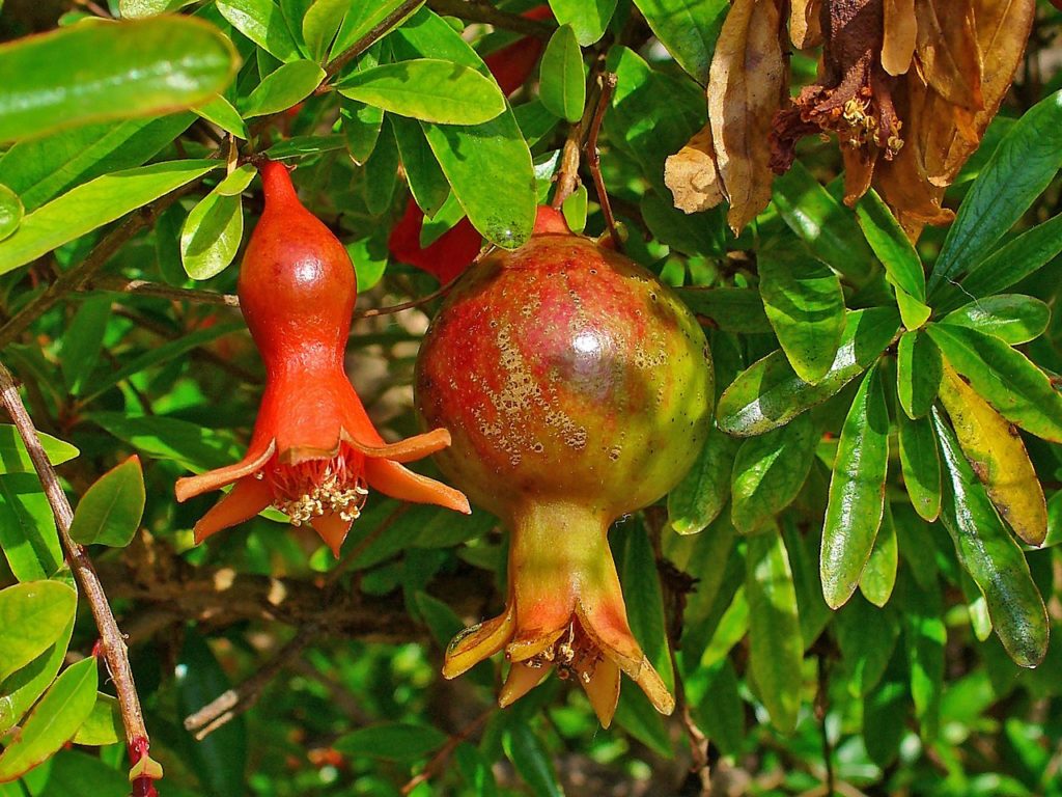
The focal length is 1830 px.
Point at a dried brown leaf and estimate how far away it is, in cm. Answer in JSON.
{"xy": [695, 174], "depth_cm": 29.0}
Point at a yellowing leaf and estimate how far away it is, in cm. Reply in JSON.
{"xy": [996, 458], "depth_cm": 29.1}
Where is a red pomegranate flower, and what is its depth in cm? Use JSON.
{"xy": [307, 388], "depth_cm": 27.2}
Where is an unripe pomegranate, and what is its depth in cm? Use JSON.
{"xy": [565, 441], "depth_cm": 27.6}
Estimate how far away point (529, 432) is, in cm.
27.6
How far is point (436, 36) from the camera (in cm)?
29.6
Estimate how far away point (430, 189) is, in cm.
30.2
